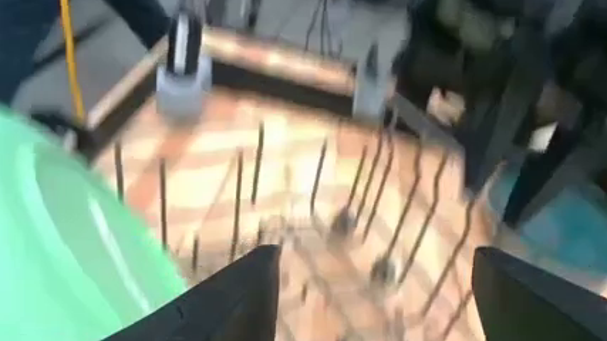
**Question:** Compare pixel (471, 138) with pixel (285, 213): which one is closer to the camera?
**Answer:** pixel (471, 138)

**Question:** Check whether the distance from the camera to pixel (351, 84) is below 100 cm.
**Answer:** yep

**Question:** How far is it from pixel (445, 13) over to pixel (471, 138)?
**Answer:** about 7.0 cm

**Question:** Which of pixel (249, 24) and pixel (303, 171) is the camera farther from?
**Answer:** pixel (249, 24)

**Question:** Work out how far pixel (351, 84) is from pixel (285, 213).
**Answer:** about 34.8 cm

**Question:** Check whether the distance from the camera to pixel (182, 40) is below 30 cm.
**Answer:** nope

